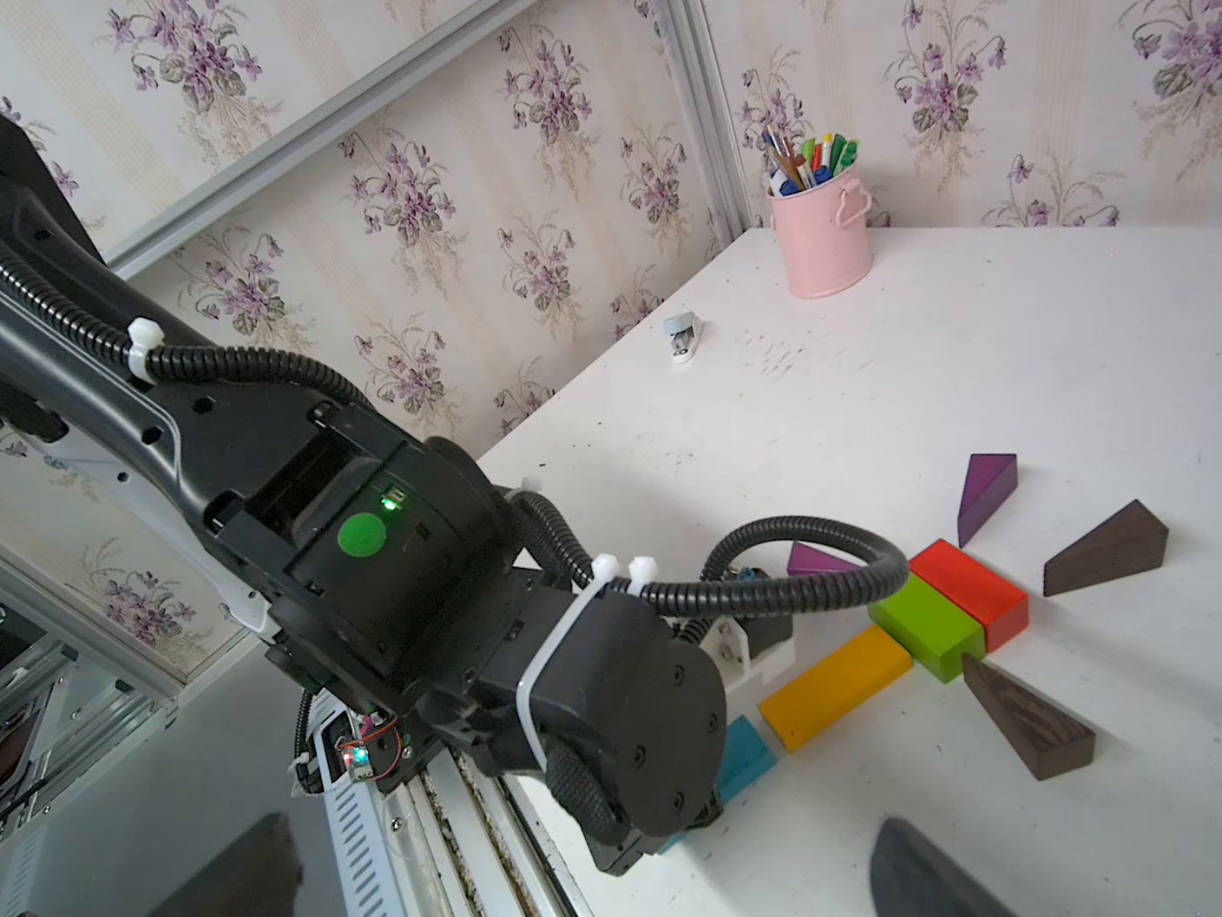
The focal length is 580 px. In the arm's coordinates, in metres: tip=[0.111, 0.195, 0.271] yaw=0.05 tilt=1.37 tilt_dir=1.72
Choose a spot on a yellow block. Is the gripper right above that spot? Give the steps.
Yellow block: pixel (867, 663)
Where the gripper would land: below the image
Error right in the image ≈ 0.077 m
Error up in the image ≈ 0.184 m
Image right, in the arm's axes = (cos(yaw), sin(yaw)) = (cos(0.05), sin(0.05)) = (0.999, 0.050)
Image up, in the arm's axes = (-sin(yaw), cos(yaw)) = (-0.050, 0.999)
Move = error right · image right + error up · image up = 0.077 · (0.999, 0.050) + 0.184 · (-0.050, 0.999) = (0.068, 0.188) m
Target = tip + move = (0.111, 0.195) + (0.068, 0.188) = (0.179, 0.383) m
Distance to move = √(0.068² + 0.188²) = 0.200 m
Lined up (within 0.02 m)? 0.200 ≥ 0.02, so no
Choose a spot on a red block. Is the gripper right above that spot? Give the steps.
Red block: pixel (948, 570)
Where the gripper would land: below the image
Error right in the image ≈ 0.139 m
Error up in the image ≈ 0.217 m
Image right, in the arm's axes = (cos(yaw), sin(yaw)) = (cos(0.05), sin(0.05)) = (0.999, 0.050)
Image up, in the arm's axes = (-sin(yaw), cos(yaw)) = (-0.050, 0.999)
Move = error right · image right + error up · image up = 0.139 · (0.999, 0.050) + 0.217 · (-0.050, 0.999) = (0.128, 0.224) m
Target = tip + move = (0.111, 0.195) + (0.128, 0.224) = (0.239, 0.419) m
Distance to move = √(0.128² + 0.224²) = 0.258 m
Lined up (within 0.02 m)? 0.258 ≥ 0.02, so no
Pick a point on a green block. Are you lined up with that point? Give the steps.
Green block: pixel (936, 631)
Where the gripper would land: below the image
Error right in the image ≈ 0.117 m
Error up in the image ≈ 0.181 m
Image right, in the arm's axes = (cos(yaw), sin(yaw)) = (cos(0.05), sin(0.05)) = (0.999, 0.050)
Image up, in the arm's axes = (-sin(yaw), cos(yaw)) = (-0.050, 0.999)
Move = error right · image right + error up · image up = 0.117 · (0.999, 0.050) + 0.181 · (-0.050, 0.999) = (0.108, 0.187) m
Target = tip + move = (0.111, 0.195) + (0.108, 0.187) = (0.219, 0.382) m
Distance to move = √(0.108² + 0.187²) = 0.216 m
Lined up (within 0.02 m)? 0.216 ≥ 0.02, so no
